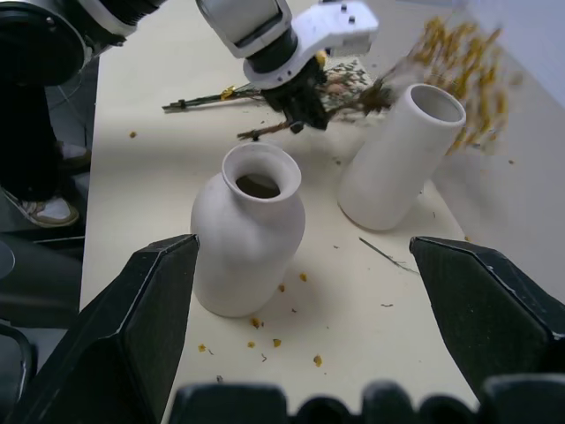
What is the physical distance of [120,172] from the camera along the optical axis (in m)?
0.340

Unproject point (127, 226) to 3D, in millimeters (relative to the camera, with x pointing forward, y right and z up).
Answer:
(308, -135, -15)

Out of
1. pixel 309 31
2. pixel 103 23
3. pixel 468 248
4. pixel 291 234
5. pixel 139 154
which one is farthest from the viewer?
pixel 139 154

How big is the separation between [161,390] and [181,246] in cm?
3.2

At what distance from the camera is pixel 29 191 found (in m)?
0.947

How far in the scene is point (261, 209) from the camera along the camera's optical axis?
192mm

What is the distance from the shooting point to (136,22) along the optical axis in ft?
0.873

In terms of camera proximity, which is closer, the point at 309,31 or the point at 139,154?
the point at 309,31

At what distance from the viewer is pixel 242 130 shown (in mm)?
416

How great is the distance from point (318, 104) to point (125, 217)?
216 millimetres

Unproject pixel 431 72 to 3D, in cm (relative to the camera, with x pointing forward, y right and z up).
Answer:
(36.6, 16.0, 14.4)

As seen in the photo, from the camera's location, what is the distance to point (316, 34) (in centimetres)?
29.8

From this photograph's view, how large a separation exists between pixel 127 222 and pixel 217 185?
5.57 inches

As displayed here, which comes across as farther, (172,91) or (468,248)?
(172,91)

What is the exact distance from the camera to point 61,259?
1.546 feet

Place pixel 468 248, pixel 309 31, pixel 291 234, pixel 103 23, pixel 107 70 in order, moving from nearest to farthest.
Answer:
pixel 468 248 < pixel 291 234 < pixel 103 23 < pixel 309 31 < pixel 107 70

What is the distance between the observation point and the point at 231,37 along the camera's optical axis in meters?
0.268

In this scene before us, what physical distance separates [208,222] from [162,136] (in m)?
0.212

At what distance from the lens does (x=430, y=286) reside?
9.4 centimetres

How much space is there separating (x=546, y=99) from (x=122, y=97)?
2.476ft

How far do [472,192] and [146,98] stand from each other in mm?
423

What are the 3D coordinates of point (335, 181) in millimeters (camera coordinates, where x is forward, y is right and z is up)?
(402, 65, 32)

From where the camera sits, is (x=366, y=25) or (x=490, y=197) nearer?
(x=366, y=25)
